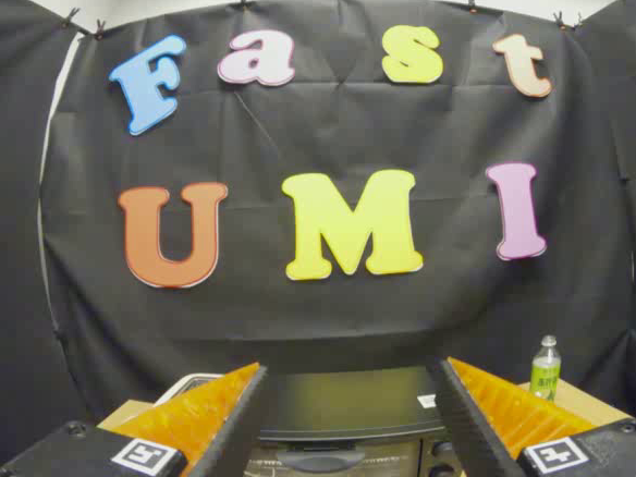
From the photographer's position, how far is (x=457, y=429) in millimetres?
102

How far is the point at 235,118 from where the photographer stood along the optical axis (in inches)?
36.34

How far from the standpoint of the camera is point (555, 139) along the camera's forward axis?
861mm

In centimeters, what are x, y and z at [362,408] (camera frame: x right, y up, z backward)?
(5.5, -27.1, -44.0)

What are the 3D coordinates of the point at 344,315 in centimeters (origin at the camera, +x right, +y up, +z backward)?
(6.2, -21.4, -84.9)

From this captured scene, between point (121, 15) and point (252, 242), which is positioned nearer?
point (252, 242)

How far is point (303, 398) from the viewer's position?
489 mm

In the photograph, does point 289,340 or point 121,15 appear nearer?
point 289,340

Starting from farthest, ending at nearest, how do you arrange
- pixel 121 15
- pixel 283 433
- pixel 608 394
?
pixel 121 15
pixel 608 394
pixel 283 433

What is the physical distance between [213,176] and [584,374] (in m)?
1.27

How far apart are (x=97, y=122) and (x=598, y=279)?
164.3cm

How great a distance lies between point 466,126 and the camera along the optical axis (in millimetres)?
907

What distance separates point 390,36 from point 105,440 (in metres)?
1.23

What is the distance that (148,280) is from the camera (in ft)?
2.82

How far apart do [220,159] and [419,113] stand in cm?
56.8

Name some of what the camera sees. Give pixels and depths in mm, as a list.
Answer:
- black toaster oven (347, 441): 359 mm

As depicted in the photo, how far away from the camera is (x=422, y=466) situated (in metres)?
0.35

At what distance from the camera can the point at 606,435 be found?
0.176ft
